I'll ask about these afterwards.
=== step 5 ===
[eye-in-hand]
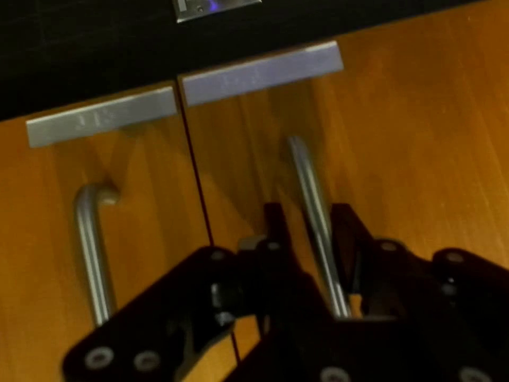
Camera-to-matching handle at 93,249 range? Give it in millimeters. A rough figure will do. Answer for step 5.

150

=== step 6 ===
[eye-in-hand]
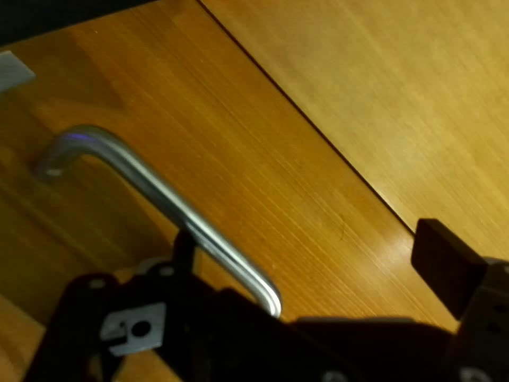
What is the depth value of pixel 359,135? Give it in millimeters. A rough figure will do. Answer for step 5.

182

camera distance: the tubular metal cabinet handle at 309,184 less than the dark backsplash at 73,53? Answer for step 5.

yes

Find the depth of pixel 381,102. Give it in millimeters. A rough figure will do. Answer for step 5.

183

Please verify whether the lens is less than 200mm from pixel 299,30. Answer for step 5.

no

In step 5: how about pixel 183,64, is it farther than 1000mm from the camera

no

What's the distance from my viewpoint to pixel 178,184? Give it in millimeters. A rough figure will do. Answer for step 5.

183

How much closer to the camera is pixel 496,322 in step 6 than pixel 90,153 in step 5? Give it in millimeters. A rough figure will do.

98

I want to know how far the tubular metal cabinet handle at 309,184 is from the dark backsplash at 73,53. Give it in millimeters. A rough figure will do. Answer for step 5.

478

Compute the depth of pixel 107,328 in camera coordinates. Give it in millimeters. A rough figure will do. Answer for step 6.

97

